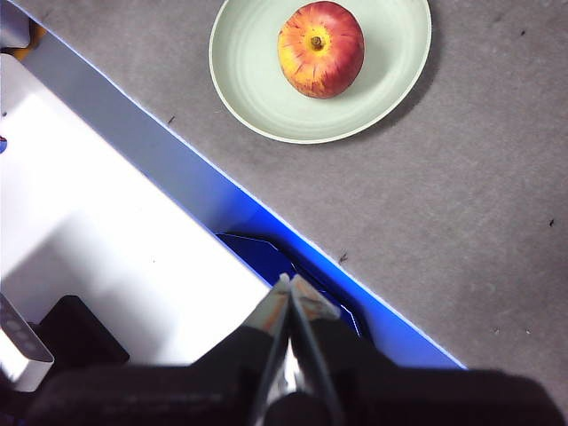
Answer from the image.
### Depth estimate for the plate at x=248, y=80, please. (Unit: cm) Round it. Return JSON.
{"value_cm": 40}

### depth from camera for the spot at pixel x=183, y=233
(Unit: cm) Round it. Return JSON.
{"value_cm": 37}

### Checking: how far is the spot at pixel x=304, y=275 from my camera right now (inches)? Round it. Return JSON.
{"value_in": 41}

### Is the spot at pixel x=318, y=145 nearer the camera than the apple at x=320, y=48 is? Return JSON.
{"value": false}

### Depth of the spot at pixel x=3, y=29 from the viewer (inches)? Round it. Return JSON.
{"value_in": 56}

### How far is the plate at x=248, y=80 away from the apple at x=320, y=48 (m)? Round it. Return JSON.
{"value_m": 0.10}

